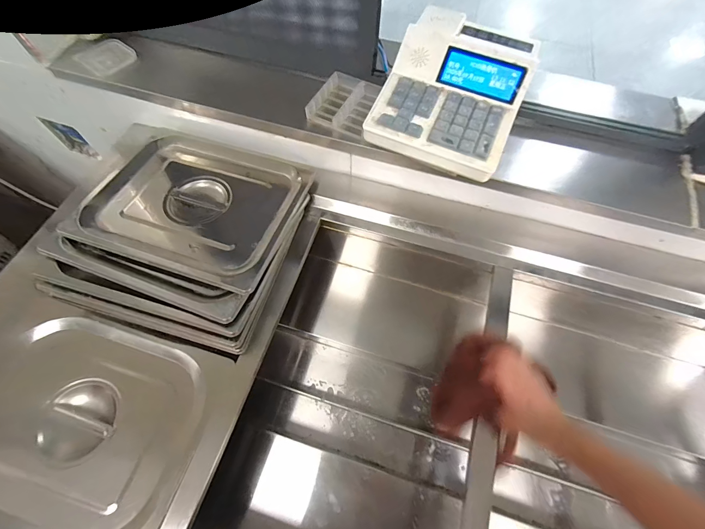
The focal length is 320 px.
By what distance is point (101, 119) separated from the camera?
697 millimetres

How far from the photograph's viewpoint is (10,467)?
0.404m

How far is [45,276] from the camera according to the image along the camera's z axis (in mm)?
474

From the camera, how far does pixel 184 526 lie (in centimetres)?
37.3

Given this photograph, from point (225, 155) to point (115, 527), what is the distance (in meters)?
0.564

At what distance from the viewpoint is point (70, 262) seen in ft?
1.541

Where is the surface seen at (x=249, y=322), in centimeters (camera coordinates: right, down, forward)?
(-14.7, 8.3, 45.5)

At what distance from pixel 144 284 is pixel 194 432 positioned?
0.218m

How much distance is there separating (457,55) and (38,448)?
2.594ft

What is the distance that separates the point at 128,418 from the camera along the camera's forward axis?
16.91 inches

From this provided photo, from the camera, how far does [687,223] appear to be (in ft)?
1.556

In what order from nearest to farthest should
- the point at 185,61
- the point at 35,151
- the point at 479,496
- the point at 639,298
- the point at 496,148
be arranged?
the point at 479,496
the point at 496,148
the point at 639,298
the point at 185,61
the point at 35,151

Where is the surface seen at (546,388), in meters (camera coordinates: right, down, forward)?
(0.254, 0.161, 0.414)

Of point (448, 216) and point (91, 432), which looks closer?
point (91, 432)

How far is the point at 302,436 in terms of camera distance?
1.980 ft

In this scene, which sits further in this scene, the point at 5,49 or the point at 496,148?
the point at 5,49

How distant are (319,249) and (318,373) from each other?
0.308 metres

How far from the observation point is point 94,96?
0.637 m

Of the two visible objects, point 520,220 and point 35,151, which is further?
point 35,151

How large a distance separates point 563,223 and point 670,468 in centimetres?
55.4

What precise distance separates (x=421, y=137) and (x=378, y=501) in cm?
57.0

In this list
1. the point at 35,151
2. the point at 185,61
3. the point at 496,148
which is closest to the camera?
the point at 496,148

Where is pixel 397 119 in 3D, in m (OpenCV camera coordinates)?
(0.064, -0.207, 0.453)
